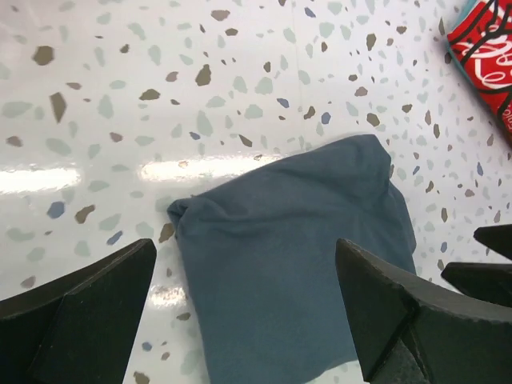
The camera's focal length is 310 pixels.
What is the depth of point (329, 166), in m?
0.344
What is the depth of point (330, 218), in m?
0.352
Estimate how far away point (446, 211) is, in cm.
43.9
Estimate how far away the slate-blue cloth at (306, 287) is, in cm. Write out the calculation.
Physical size ≈ 22.3 cm
Opposite edges: (266, 165), (332, 366)
Size in the image = √((332 − 266)² + (366 − 165)²) = 212 px
Distance = focal length × physical size / size in the image = 310 × 22.3 / 212 = 32.6 cm
